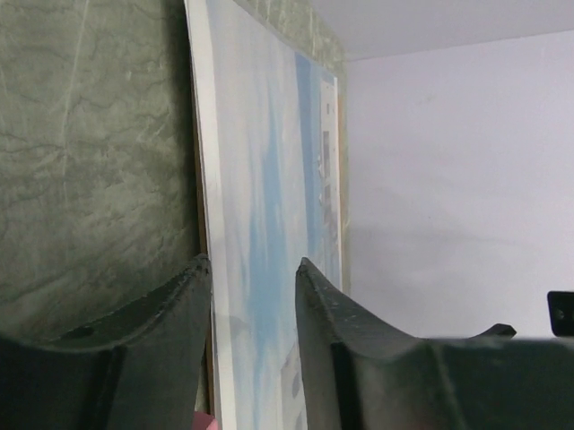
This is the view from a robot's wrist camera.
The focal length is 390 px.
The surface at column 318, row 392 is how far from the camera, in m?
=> Around 0.07 meters.
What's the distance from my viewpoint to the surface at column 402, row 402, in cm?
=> Around 4 centimeters.
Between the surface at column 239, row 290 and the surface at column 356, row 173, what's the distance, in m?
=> Around 0.40 meters.
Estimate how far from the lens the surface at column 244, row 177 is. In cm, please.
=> Around 20 centimeters.
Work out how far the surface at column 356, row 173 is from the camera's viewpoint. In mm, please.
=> Around 566 millimeters.
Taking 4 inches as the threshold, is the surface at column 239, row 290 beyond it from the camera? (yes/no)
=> Yes.
